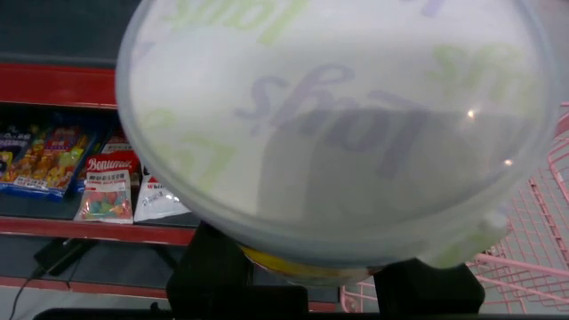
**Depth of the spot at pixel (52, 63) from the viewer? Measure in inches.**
approximately 11.6 inches

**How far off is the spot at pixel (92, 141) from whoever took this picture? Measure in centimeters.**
approximately 72.8 centimeters

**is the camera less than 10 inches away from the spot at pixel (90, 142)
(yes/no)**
no

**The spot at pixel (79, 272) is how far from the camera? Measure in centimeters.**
approximately 96.6 centimeters

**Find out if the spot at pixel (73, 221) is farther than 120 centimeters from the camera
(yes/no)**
no

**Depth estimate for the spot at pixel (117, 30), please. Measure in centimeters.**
approximately 33.1 centimeters

